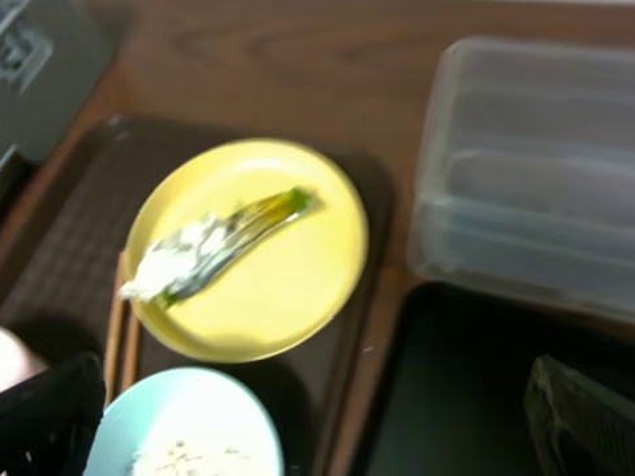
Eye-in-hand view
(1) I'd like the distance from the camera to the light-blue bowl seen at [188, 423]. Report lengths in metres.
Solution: ~0.281m.
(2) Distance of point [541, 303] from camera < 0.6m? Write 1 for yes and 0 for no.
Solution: 1
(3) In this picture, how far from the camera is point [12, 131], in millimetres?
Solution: ~378mm.
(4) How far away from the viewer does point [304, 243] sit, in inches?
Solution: ~13.3in.
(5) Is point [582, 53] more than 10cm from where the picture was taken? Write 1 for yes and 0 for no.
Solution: 1
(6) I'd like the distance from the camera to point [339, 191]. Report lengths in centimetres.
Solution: ~34.1cm.
